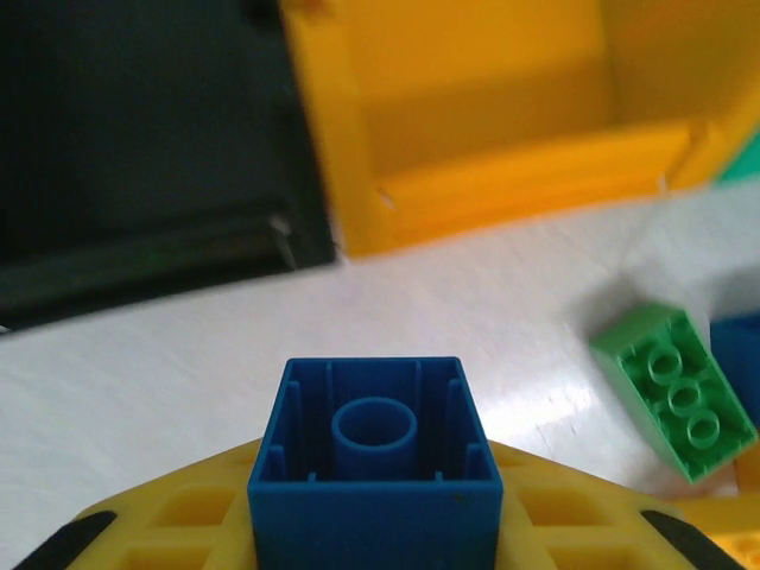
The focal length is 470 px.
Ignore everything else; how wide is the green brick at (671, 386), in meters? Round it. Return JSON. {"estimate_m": 0.04}
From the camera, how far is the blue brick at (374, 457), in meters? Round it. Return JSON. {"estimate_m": 0.08}
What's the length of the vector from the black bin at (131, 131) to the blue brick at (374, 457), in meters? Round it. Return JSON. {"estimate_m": 0.14}
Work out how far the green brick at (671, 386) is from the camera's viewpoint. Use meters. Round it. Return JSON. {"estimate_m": 0.17}
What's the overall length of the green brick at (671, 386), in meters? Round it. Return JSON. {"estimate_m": 0.07}
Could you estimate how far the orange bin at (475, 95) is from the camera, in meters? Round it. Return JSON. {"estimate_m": 0.17}
